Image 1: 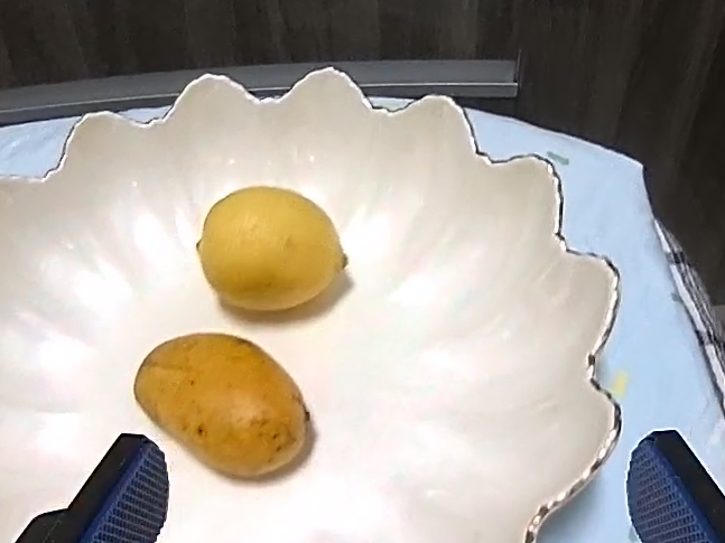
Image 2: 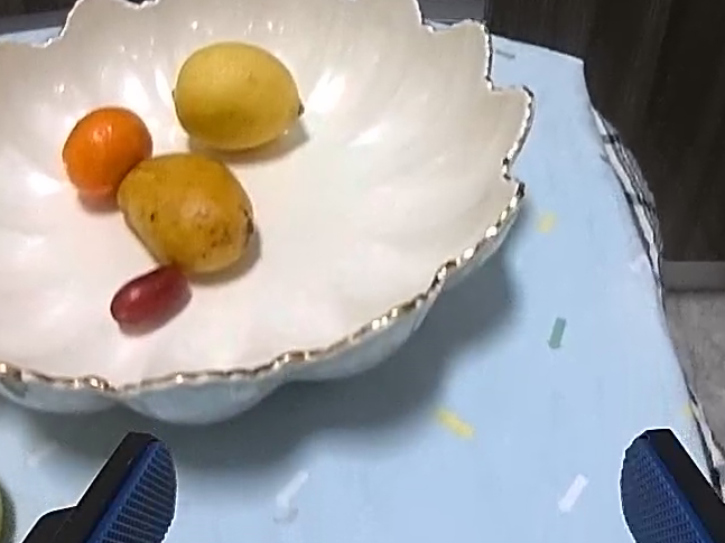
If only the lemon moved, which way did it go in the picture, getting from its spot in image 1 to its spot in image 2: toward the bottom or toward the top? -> toward the top
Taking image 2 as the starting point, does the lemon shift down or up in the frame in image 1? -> down
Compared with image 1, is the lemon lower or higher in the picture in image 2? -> higher
